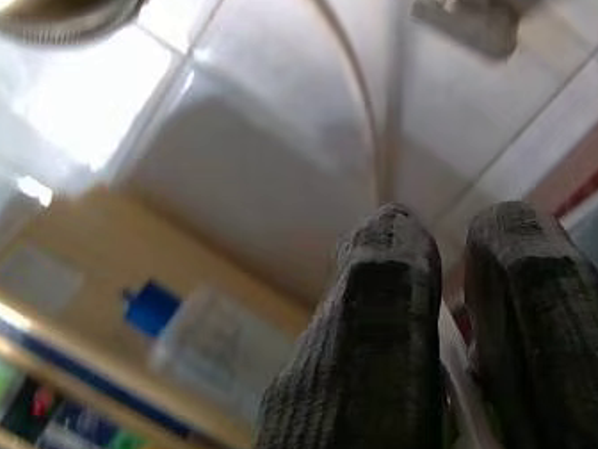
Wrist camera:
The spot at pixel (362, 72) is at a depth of 21.2 inches.
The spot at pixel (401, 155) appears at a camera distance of 22.3 inches.
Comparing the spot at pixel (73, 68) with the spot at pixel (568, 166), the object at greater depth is the spot at pixel (73, 68).
